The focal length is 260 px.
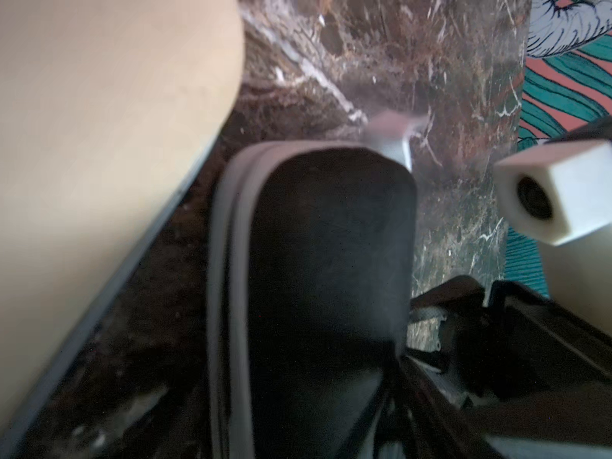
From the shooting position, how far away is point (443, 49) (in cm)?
20.9

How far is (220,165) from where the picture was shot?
0.295ft

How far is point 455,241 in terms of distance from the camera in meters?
0.28

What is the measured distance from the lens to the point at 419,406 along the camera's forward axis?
0.230ft

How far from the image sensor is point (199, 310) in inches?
3.58

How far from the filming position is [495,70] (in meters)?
0.33

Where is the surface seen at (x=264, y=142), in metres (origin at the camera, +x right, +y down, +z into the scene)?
(-0.017, -0.033, 0.101)

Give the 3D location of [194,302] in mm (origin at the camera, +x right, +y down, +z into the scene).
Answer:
(-39, 24, 90)

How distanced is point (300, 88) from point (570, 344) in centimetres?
15.6

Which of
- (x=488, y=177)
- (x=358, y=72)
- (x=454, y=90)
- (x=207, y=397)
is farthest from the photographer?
(x=488, y=177)

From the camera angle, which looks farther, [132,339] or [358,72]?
[358,72]

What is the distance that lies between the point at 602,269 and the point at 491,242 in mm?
353

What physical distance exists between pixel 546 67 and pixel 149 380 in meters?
0.73

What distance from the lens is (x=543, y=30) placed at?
480 mm

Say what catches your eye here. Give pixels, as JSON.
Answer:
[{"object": "cream sleeve", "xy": [82, 158]}]

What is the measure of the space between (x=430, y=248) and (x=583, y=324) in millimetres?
117

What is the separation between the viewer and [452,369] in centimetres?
16.0

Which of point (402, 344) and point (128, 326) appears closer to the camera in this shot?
point (128, 326)
